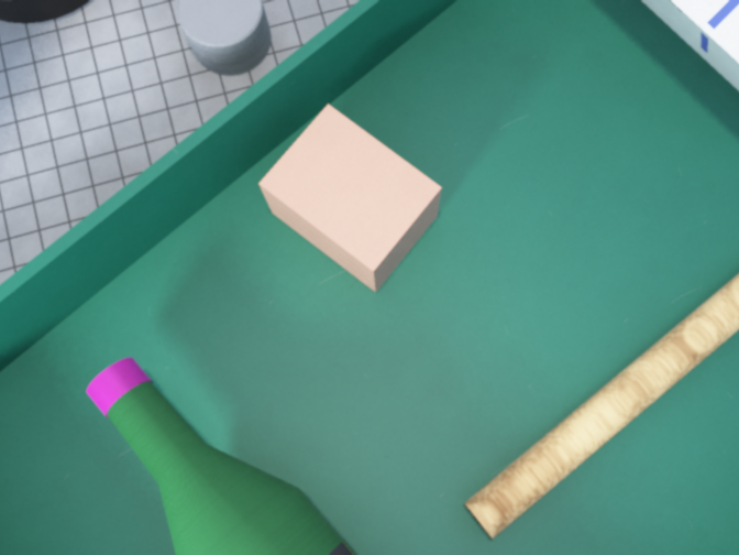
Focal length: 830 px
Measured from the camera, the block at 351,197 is 47cm away.
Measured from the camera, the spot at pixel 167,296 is 51cm away.
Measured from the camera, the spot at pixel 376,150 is 47cm away.
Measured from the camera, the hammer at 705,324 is 47cm away.
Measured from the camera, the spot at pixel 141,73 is 55cm away.
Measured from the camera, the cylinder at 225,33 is 51cm away.
